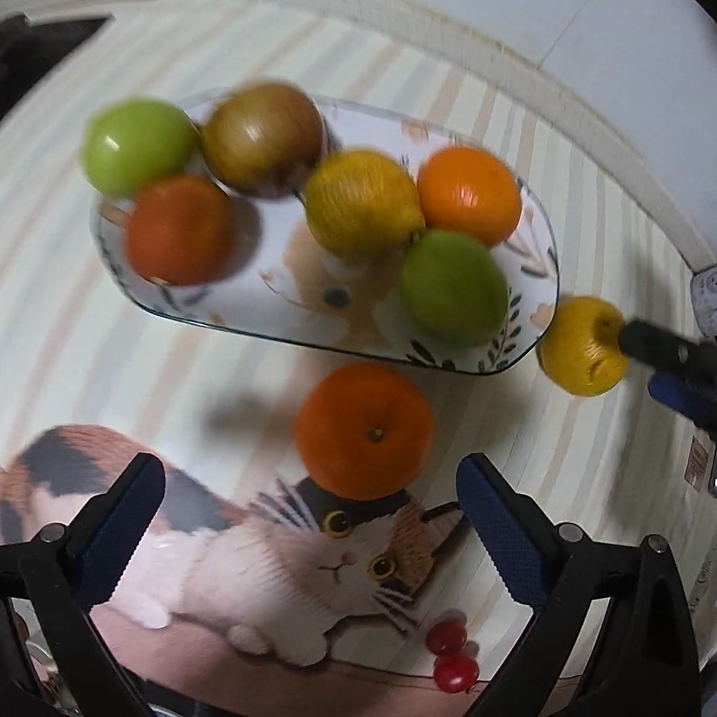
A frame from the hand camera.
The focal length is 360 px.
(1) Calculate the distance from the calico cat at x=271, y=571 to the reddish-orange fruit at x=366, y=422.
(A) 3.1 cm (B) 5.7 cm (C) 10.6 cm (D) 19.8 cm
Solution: C
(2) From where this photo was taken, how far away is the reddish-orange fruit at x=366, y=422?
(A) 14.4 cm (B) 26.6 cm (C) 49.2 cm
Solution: A
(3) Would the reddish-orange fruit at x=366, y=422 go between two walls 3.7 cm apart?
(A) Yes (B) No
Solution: B
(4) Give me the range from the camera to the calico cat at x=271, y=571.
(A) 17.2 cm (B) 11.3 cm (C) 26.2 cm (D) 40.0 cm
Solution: A
